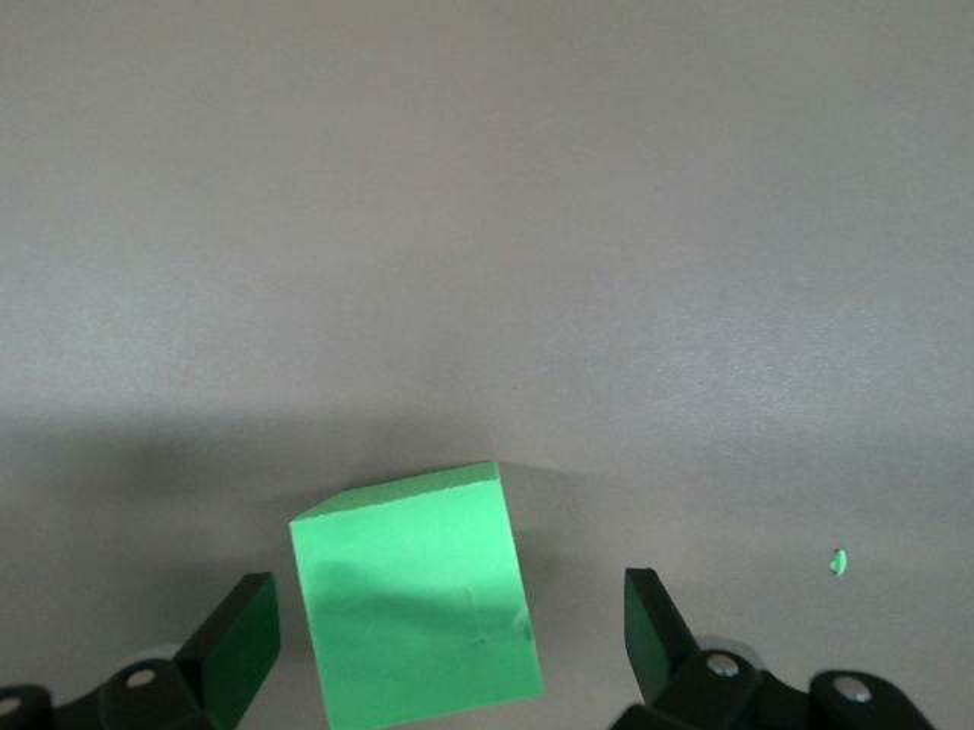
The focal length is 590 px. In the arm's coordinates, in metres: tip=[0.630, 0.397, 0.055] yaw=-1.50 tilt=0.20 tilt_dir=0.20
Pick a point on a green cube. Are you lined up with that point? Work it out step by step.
Green cube: at (407, 563)
Going straight down, the gripper lands at: (451, 581)
Offset right in the image ≈ -0.010 m
Offset up in the image ≈ 0.008 m
Image right, in the arm's axes = (cos(yaw), sin(yaw)) = (cos(-1.50), sin(-1.50)) = (0.071, -0.997)
Image up, in the arm's axes = (-sin(yaw), cos(yaw)) = (0.997, 0.071)
Move = offset right × image right + offset up × image up = -0.010 × (0.071, -0.997) + 0.008 × (0.997, 0.071) = (0.007, 0.011) m
Target = tip + move = (0.630, 0.397) + (0.007, 0.011) = (0.637, 0.408) m
Length of the move = √(0.007² + 0.011²) = 0.013 m
Lined up (within 0.02 m)? 0.013 < 0.02, so yes
